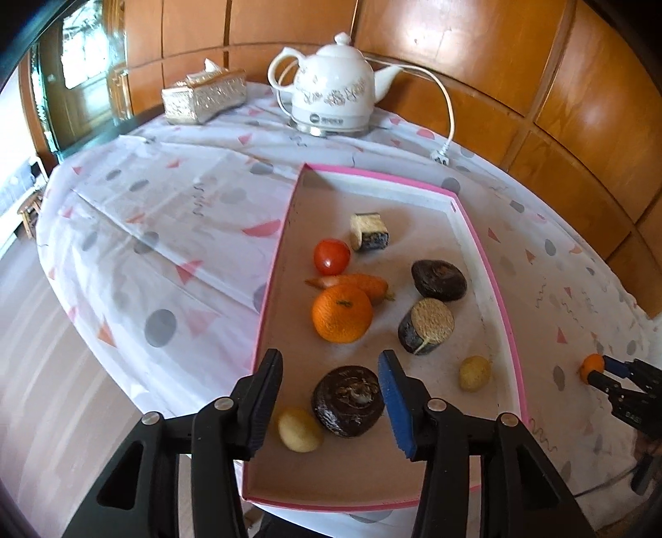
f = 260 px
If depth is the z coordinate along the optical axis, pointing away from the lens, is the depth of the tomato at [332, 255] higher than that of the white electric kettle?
No.

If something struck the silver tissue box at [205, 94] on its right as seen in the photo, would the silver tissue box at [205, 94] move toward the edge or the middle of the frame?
The edge.

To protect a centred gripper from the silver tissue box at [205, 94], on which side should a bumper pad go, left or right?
Left.

